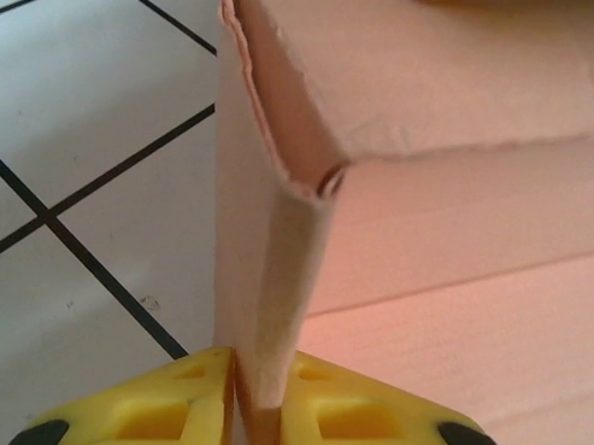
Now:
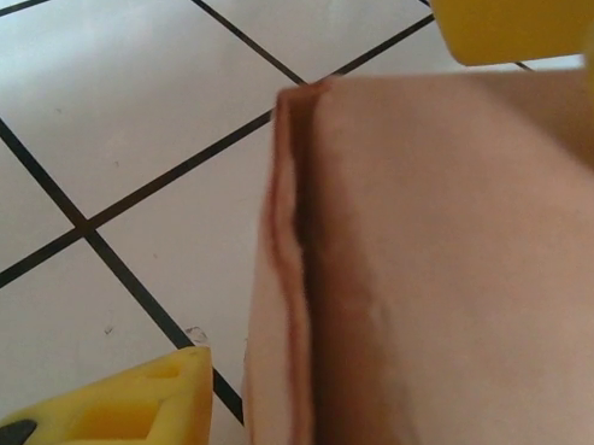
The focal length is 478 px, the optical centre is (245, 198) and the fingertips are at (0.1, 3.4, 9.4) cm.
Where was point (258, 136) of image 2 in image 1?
[207, 124]
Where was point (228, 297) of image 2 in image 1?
[178, 268]
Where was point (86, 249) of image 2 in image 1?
[47, 234]
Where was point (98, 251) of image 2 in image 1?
[58, 235]
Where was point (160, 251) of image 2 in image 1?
[116, 232]
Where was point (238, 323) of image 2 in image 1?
[187, 290]
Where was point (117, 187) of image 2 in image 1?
[76, 178]
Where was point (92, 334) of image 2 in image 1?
[55, 309]
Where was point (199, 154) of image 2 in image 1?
[152, 144]
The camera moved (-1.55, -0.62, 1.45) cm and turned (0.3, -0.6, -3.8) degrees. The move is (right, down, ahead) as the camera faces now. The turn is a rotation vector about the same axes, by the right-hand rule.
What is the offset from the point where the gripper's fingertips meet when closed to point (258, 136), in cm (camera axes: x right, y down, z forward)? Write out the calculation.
Match in image 1: (207, 124)
Lens distortion: small
Corrected for the turn = (207, 124) rotated by (-0.3, 0.6, 3.8) degrees = (217, 124)
Disparity in x = 217 - 258 = -41 px
Pixels from centre = 217 - 245 = -28 px
Depth = (focal length · move right - pixels from centre · move ahead) / disparity = (478 · (-1.55) - (-28) · 1.45) / (-41) = (-740.9 - (-40.6)) / (-41) = -700.3 / (-41) = 17.1 cm
Right of the camera = (x - centre x) · depth / focal length = (258 - 245) · 17.1 / 478 = 0.5 cm
Down from the camera = (y - centre y) · depth / focal length = (136 - 198) · 17.1 / 478 = -2.2 cm
From the fingertips = (right, down, depth) - fingertips = (0.5, -2.2, 17.1) - (0.1, 3.4, 9.4) = (0.4, -5.6, 7.7) cm
Is that point where the fingertips would close? no
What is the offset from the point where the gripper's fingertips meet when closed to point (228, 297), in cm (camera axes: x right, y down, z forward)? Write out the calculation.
Match in image 1: (178, 268)
Lens distortion: small
Corrected for the turn = (178, 268) rotated by (-0.3, 0.6, 3.8) degrees = (178, 266)
Disparity in x = 178 - 228 = -50 px
Pixels from centre = 178 - 245 = -67 px
Depth = (focal length · move right - pixels from centre · move ahead) / disparity = (478 · (-1.55) - (-67) · 1.45) / (-50) = (-740.9 - (-97.15)) / (-50) = -643.75 / (-50) = 12.9 cm
Right of the camera = (x - centre x) · depth / focal length = (228 - 245) · 12.9 / 478 = -0.5 cm
Down from the camera = (y - centre y) · depth / focal length = (297 - 198) · 12.9 / 478 = 2.7 cm
From the fingertips = (right, down, depth) - fingertips = (-0.5, 2.7, 12.9) - (0.1, 3.4, 9.4) = (-0.6, -0.7, 3.5) cm
Is that point where the fingertips would close? no
